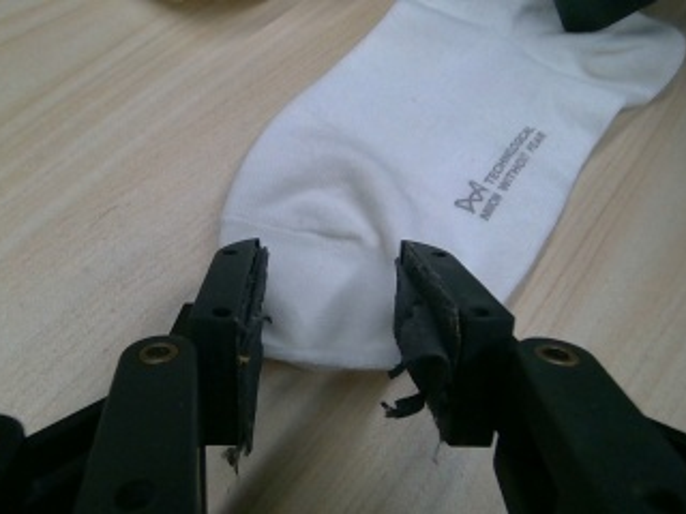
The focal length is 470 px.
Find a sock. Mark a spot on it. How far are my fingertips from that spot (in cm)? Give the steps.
Where the fingertips would meet: pixel (331, 288), depth: about 11.4 cm
Sock: pixel (416, 161), depth: about 12.8 cm
Forward = object depth - fingertip depth = 12.8 - 11.4 = 1.4 cm
Right of the fingertips: about 2.5 cm
Down from the fingertips: about -3.4 cm
Distance = sqrt(forward^2 + right^2 + down^2) = sqrt(1.4^2 + 2.5^2 + (-3.4)^2) = 4.4 cm
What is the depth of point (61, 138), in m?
0.131
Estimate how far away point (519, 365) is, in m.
0.064
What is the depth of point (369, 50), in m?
0.157
